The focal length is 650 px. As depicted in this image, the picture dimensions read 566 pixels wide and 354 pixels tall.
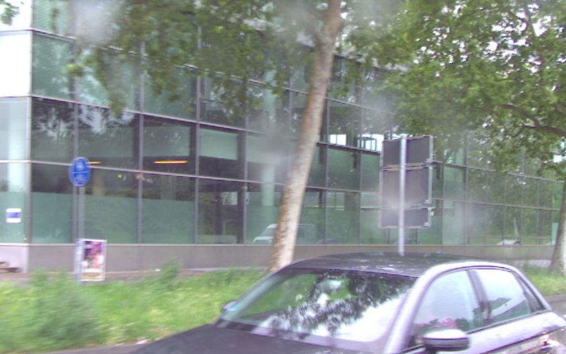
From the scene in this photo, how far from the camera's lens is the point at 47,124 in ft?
85.8

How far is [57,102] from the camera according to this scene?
79.6ft

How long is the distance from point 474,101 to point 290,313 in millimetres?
20679

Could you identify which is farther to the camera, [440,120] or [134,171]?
[440,120]

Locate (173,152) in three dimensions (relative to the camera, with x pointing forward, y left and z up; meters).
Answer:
(34.31, 5.86, 1.29)

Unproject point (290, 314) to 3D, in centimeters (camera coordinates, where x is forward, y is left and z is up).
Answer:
(487, -5, -99)

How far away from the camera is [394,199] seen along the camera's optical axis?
58.8ft

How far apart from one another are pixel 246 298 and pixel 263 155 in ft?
107

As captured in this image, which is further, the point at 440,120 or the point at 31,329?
the point at 440,120

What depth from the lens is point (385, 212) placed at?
18.0 metres

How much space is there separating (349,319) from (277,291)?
33.3 inches

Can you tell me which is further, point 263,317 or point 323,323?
point 323,323

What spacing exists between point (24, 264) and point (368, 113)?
2443 centimetres

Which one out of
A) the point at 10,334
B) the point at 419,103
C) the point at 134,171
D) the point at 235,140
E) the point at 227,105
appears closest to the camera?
the point at 10,334

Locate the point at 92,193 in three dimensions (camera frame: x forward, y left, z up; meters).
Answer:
(69.53, 20.93, -1.66)

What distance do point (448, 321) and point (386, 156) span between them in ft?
45.2

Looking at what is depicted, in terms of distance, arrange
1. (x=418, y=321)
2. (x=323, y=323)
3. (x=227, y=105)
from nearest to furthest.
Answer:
(x=418, y=321) < (x=323, y=323) < (x=227, y=105)

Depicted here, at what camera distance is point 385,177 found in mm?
18152

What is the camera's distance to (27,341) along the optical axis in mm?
7204

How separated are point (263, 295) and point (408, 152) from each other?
13.4 m

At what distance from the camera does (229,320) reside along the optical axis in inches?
179

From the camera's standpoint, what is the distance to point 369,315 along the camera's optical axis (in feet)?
16.9

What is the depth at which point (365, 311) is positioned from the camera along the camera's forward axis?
517cm
